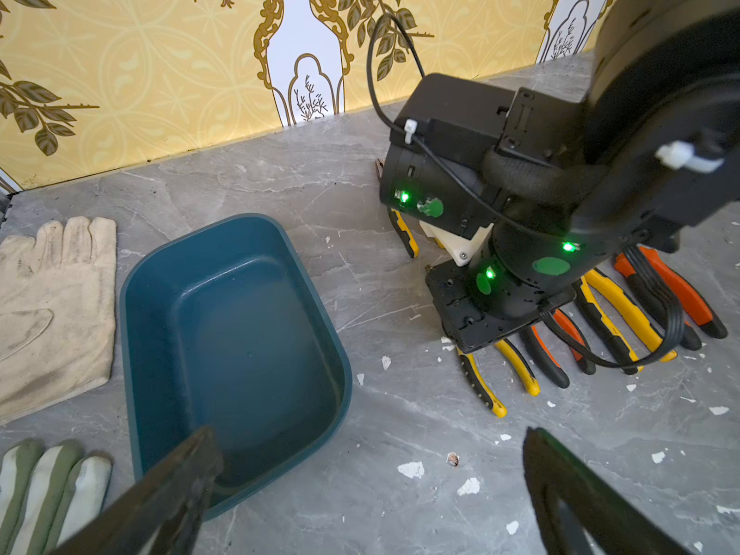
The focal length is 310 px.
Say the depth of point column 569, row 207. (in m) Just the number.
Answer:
0.140
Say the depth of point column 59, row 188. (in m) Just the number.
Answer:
0.471
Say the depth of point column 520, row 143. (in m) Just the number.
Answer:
0.141
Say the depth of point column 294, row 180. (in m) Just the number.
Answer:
0.467
